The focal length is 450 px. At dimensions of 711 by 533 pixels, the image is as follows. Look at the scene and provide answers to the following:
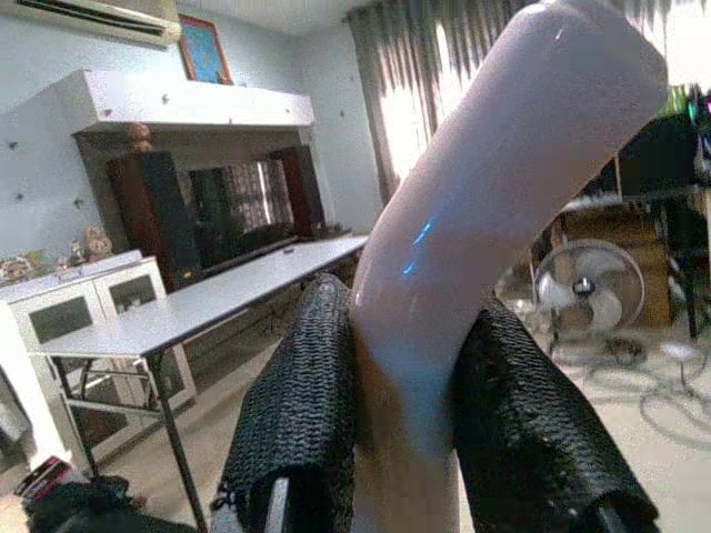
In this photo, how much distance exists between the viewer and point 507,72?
0.064 metres

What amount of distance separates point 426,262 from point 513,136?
0.022 metres

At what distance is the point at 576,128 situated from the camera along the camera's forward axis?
6.4 centimetres

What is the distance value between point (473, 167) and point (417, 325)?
0.025 metres

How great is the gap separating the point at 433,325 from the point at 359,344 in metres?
0.015

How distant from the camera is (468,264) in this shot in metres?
0.067

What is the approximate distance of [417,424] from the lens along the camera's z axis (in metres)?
0.074

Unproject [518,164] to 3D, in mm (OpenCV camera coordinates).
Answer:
(23, -14, 66)

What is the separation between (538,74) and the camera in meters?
0.063

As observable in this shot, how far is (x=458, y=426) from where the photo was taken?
0.070 meters

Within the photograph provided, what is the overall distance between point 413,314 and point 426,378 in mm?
10

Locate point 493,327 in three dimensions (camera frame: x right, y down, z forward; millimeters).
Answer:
(23, 11, 75)

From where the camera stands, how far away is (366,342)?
0.077m

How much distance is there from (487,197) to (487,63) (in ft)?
0.085

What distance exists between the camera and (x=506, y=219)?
0.067m

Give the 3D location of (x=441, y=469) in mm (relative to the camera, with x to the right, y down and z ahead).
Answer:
(15, 37, 80)

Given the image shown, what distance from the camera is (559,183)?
0.068m
